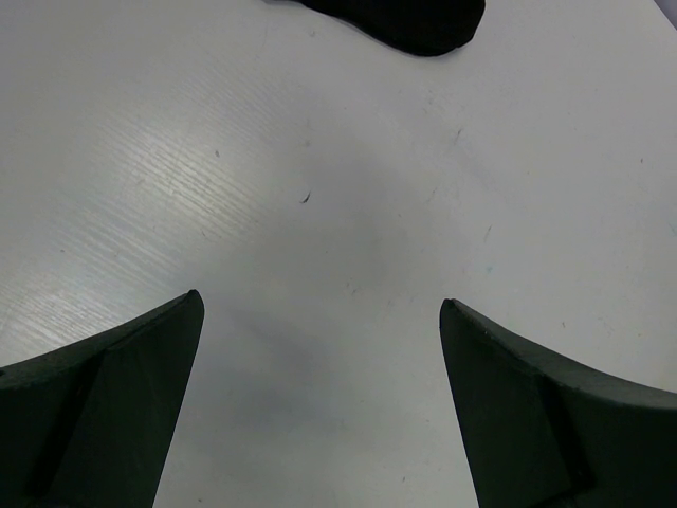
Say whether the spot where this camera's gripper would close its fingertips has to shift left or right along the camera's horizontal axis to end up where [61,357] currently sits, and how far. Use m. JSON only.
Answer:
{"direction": "left", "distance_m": 0.053}

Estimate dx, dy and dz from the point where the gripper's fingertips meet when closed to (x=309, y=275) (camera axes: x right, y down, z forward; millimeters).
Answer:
(-14, -4, 159)

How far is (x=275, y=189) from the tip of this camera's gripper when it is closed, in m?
0.167

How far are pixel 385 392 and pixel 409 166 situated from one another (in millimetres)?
182

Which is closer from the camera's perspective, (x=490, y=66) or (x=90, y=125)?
(x=90, y=125)

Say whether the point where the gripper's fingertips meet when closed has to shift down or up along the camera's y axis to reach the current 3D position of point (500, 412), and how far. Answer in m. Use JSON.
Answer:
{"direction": "down", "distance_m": 0.018}

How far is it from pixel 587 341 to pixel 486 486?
36.7 cm

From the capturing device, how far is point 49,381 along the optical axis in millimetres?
72

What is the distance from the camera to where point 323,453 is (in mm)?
315

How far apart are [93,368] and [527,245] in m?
0.369

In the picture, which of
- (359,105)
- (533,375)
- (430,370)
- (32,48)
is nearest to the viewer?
(533,375)

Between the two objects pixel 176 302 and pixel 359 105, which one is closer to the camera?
pixel 176 302

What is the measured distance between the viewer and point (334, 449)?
0.318 metres

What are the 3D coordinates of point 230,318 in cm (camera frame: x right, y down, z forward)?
(-7.5, 4.3, 28.9)

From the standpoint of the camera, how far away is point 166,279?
27.5 cm

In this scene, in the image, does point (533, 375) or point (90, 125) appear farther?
point (90, 125)

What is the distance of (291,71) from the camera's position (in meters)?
0.299

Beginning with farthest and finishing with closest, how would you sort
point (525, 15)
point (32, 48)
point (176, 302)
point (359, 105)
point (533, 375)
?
point (525, 15)
point (359, 105)
point (32, 48)
point (176, 302)
point (533, 375)

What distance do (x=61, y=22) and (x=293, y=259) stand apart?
0.207 metres

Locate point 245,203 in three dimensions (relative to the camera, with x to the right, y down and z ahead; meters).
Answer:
(-0.064, -0.037, 0.291)

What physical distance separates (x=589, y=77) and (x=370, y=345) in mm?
334

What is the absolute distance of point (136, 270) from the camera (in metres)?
0.269

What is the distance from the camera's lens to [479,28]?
1.156ft

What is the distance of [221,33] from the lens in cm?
28.3

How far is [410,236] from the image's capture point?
1.101 ft

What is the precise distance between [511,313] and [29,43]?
0.406m

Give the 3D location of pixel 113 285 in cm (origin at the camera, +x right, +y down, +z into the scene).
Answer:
(-14.4, 1.8, 26.5)
